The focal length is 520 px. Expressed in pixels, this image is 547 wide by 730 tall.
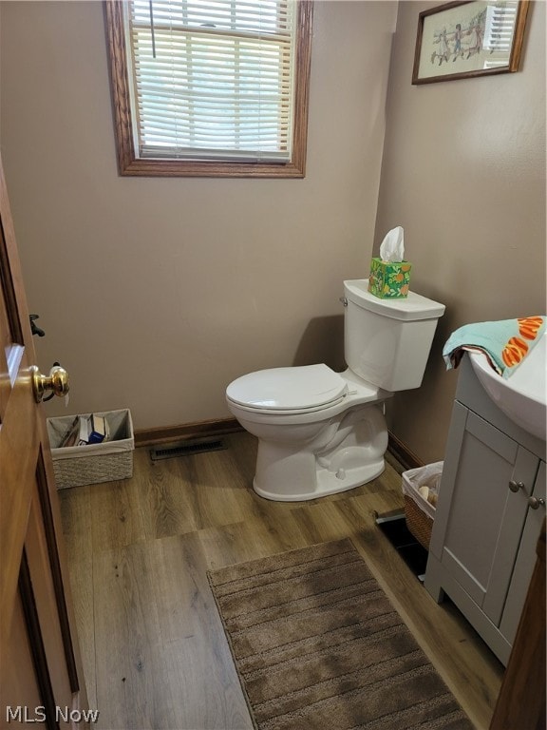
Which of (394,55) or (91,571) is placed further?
(394,55)

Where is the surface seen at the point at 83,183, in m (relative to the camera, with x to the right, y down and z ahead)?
(-0.75, -0.72, 2.04)

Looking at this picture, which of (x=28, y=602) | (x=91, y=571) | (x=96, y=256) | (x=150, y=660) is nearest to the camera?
(x=28, y=602)

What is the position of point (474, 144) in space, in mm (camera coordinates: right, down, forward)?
(700, -766, 1799)

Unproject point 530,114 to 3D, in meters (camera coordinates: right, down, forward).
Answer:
(0.78, -0.76, 1.56)

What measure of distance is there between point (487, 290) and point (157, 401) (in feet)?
5.07

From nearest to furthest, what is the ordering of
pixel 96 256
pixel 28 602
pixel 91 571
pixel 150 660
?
pixel 28 602 < pixel 150 660 < pixel 91 571 < pixel 96 256

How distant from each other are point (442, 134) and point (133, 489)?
75.1 inches

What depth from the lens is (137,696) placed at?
141cm

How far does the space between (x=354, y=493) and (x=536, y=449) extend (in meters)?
1.10

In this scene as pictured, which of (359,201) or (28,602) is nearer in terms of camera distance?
(28,602)

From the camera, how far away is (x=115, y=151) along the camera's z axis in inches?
80.3

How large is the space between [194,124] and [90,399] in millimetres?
1280

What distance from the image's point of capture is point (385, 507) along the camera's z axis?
2168mm

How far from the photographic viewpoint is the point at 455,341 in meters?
1.40

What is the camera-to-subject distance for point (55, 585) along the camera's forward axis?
98 centimetres

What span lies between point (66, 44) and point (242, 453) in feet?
5.97

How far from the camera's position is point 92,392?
237 cm

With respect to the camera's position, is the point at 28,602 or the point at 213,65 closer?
the point at 28,602

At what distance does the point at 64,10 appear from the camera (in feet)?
5.97

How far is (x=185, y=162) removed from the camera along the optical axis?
2.14m

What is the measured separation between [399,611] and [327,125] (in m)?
1.95

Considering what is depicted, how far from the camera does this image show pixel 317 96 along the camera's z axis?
2209 millimetres
